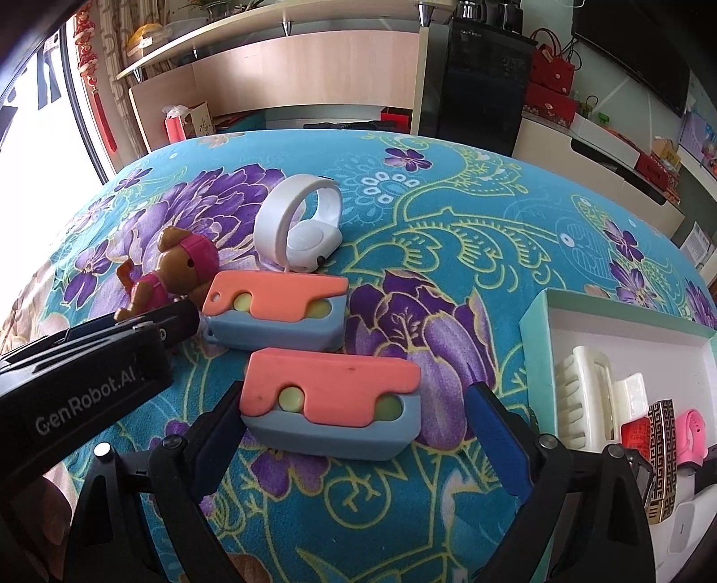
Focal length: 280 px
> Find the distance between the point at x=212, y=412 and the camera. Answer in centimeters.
Around 8.0 centimeters.
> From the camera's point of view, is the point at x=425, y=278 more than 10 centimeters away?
Yes.
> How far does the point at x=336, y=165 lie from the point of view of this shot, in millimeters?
Around 220 millimeters.
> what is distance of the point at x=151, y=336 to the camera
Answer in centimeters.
Around 7.8 centimeters.
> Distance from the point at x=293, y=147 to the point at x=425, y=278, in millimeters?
Around 210 millimeters.
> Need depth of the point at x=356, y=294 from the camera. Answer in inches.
Around 5.8 inches.
